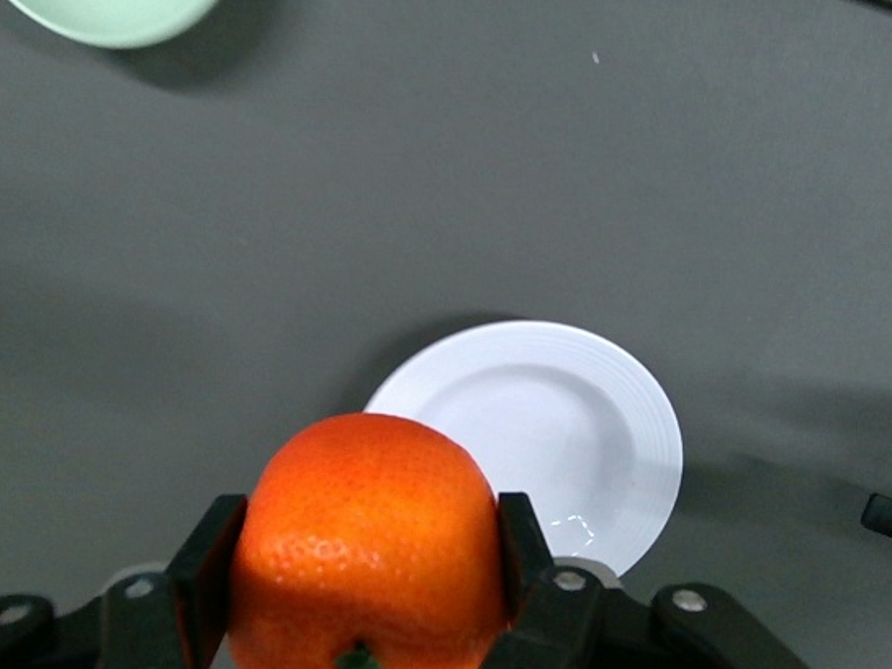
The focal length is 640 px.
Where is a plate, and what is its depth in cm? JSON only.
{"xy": [567, 424], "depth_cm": 44.3}
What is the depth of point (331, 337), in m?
0.423
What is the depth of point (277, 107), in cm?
37.7
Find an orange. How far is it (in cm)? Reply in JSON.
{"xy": [367, 589], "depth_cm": 12.2}
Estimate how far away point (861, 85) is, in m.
0.385
